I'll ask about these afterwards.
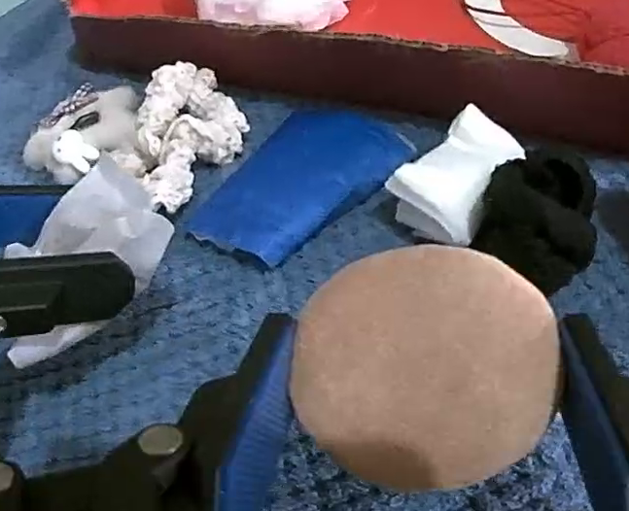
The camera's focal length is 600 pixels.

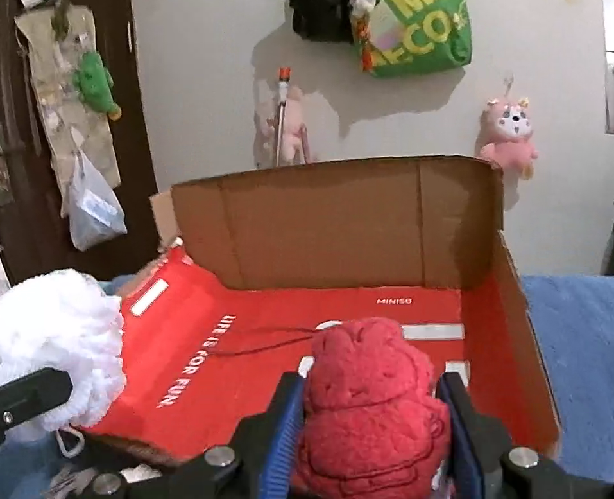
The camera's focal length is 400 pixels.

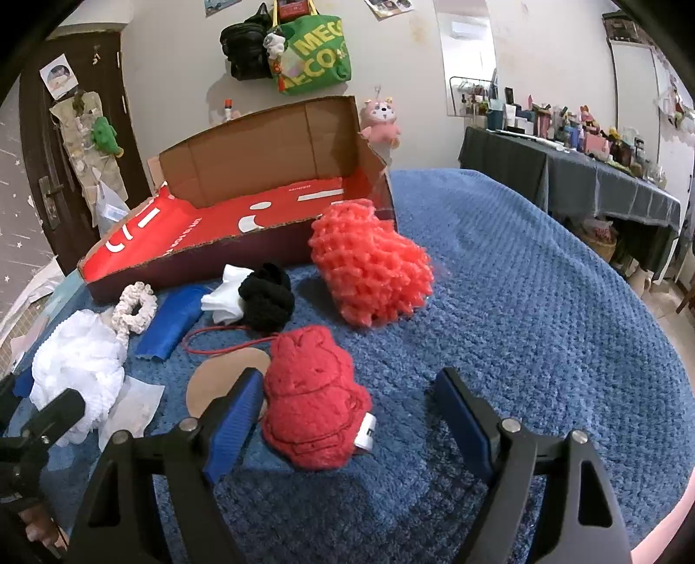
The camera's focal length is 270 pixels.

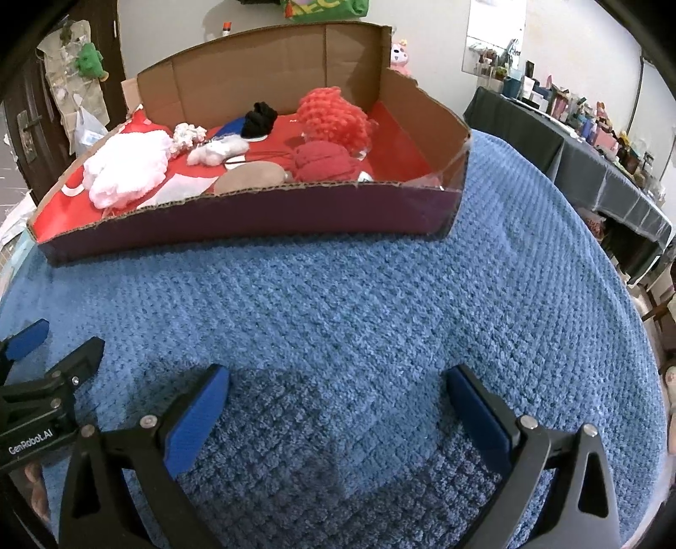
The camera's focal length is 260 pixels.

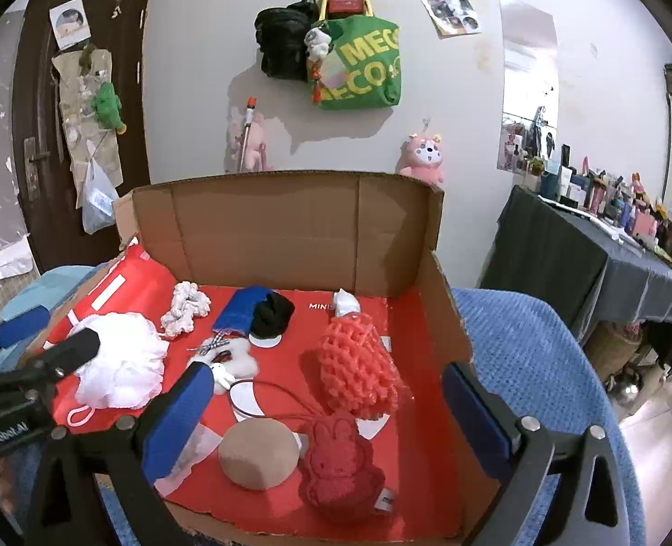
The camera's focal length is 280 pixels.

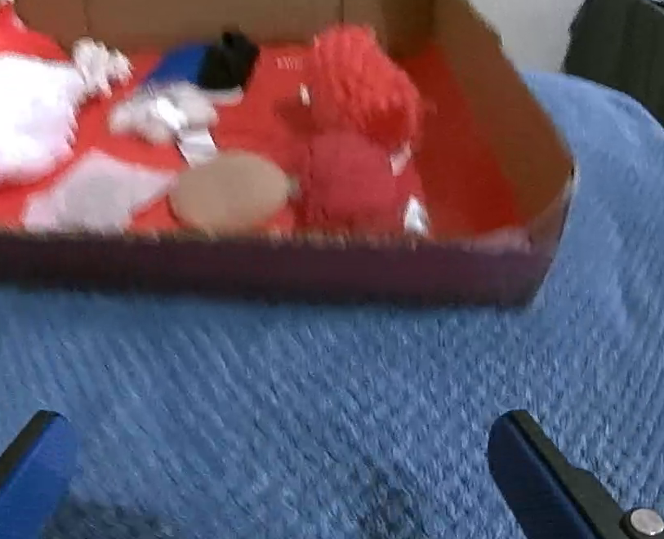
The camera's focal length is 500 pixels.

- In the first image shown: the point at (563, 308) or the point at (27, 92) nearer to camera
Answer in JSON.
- {"result": "point at (563, 308)"}
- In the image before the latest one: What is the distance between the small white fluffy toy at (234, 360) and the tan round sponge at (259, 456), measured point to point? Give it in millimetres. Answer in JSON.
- {"result_mm": 86}
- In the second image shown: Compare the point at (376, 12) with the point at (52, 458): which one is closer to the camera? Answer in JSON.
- {"result": "point at (52, 458)"}
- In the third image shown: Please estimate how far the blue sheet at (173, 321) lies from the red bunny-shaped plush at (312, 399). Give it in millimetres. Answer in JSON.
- {"result_mm": 142}
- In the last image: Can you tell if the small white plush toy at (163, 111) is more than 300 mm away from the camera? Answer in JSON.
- {"result": false}
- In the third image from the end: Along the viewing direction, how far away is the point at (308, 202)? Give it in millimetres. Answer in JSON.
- {"result_mm": 115}
